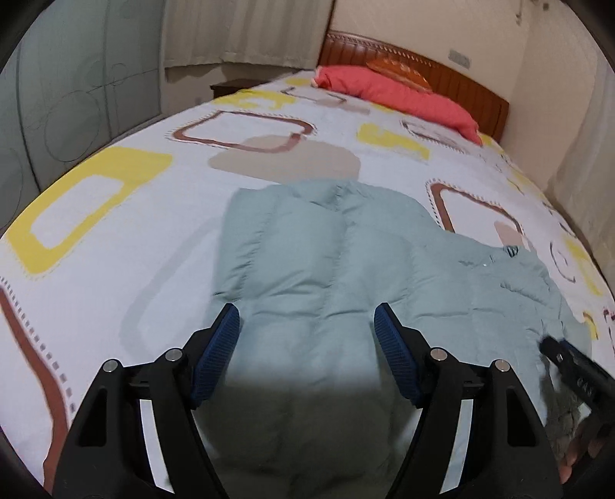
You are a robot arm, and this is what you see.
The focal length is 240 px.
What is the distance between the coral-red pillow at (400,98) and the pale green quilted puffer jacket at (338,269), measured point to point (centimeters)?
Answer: Roughly 111.5 centimetres
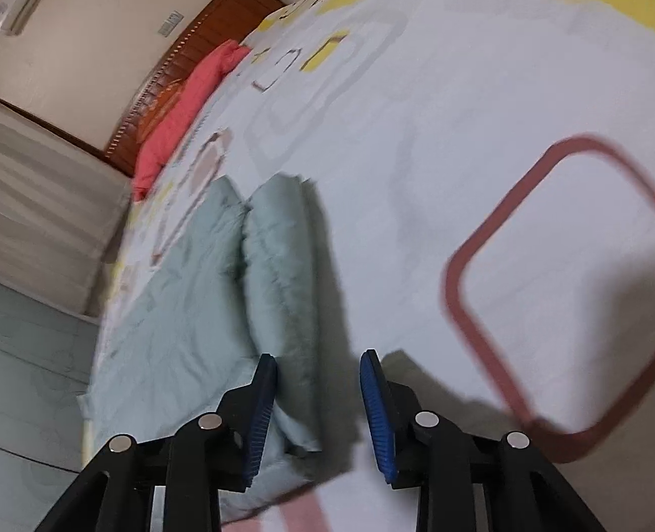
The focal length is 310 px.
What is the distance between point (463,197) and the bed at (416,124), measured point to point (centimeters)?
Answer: Roughly 6.9 centimetres
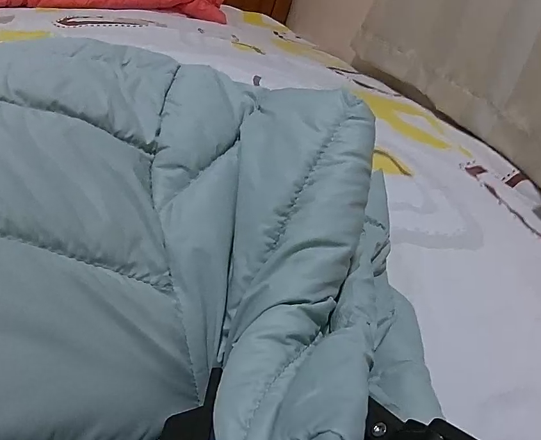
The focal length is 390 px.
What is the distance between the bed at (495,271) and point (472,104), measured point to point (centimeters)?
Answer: Roughly 56.3 centimetres
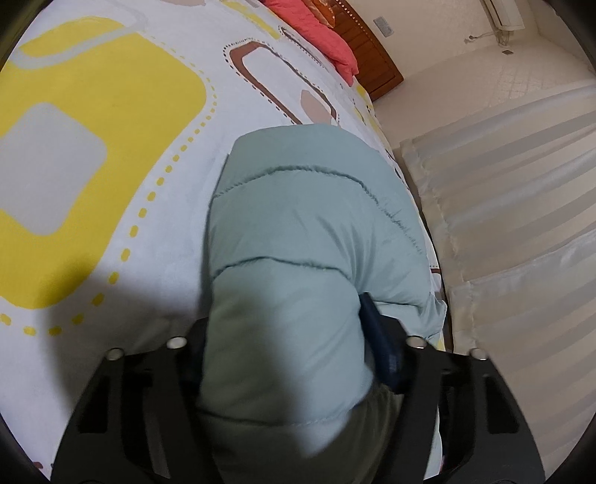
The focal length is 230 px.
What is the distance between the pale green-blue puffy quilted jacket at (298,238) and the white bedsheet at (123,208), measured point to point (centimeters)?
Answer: Roughly 8.4 centimetres
